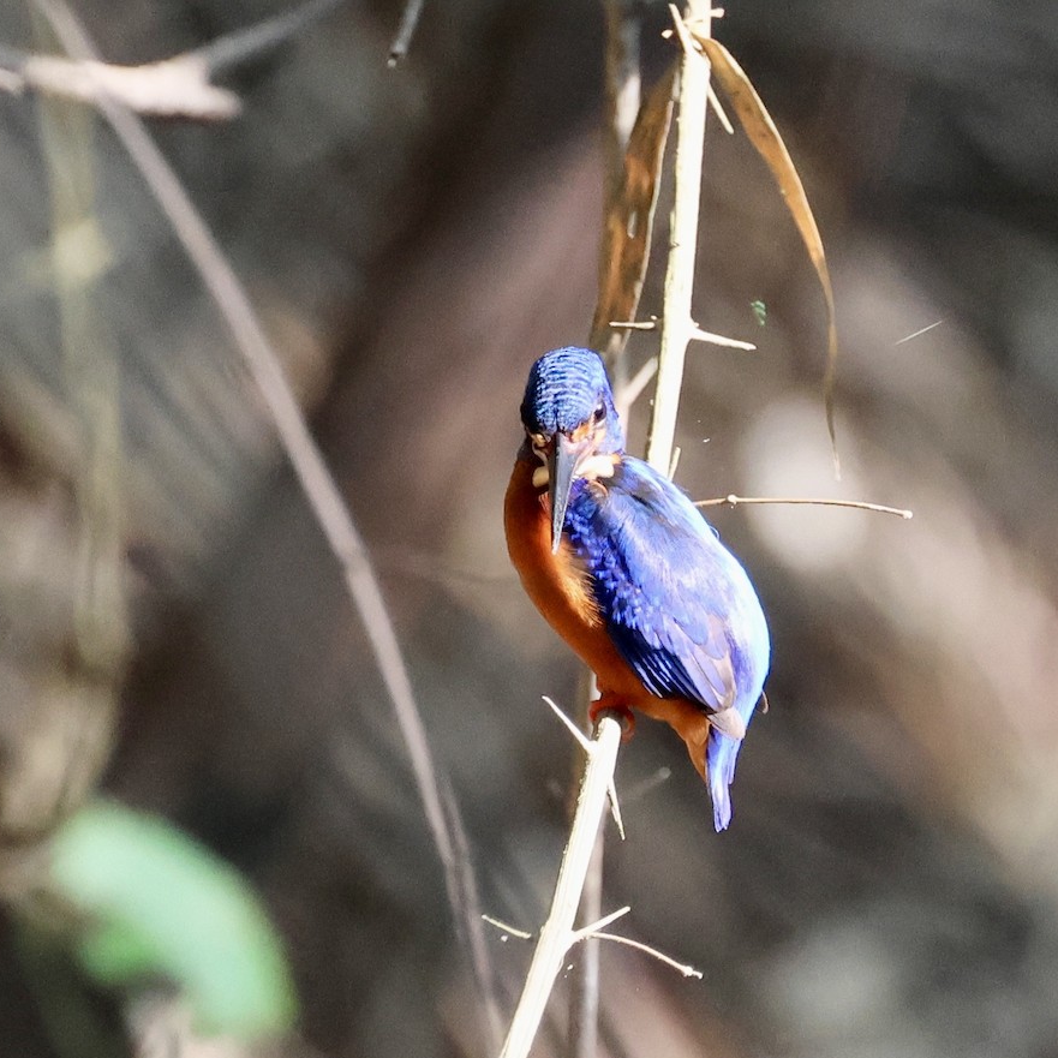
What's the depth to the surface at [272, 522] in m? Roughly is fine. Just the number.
0.61
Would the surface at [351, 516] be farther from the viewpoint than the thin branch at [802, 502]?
Yep.
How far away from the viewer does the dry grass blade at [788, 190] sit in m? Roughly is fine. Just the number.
0.40
